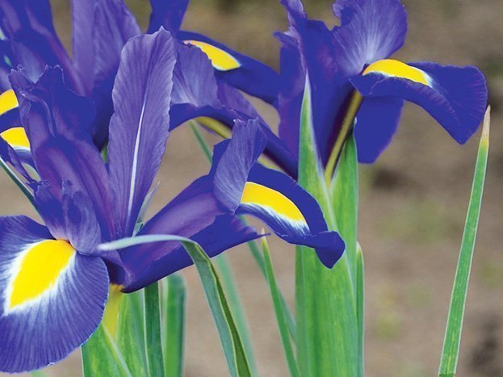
**Question:** How far from the camera would you say the standard petal at column 139, row 123 is? (in inches) Digits only.
**Answer:** 15.2

**Question:** Looking at the picture, what's the actual width of the standard petal at column 139, row 123? (in inches) Digits only.
**Answer:** 0.6

**Question:** Quick one: depth of the iris petal at column 24, row 294? (in inches) Digits only.
**Answer:** 13.5

